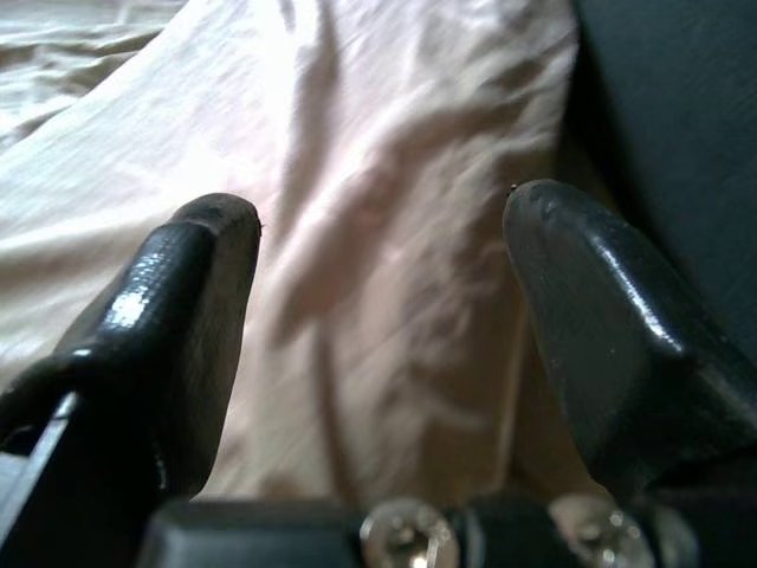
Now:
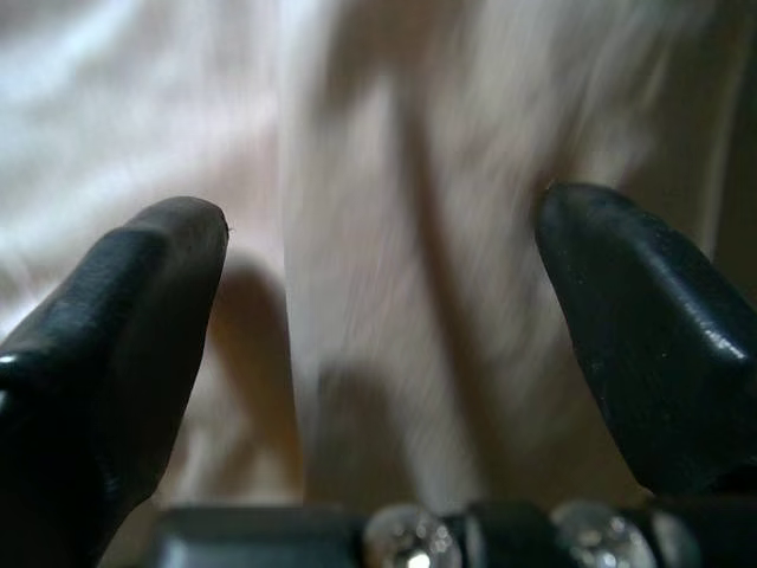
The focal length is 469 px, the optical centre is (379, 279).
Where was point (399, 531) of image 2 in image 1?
on the gripper
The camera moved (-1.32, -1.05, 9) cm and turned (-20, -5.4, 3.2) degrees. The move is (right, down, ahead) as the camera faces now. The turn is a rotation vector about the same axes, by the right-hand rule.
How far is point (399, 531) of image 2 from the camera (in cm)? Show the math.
In image 1: it moves with the camera, so can't triangulate
Depth by eye ≈ 4.8 cm
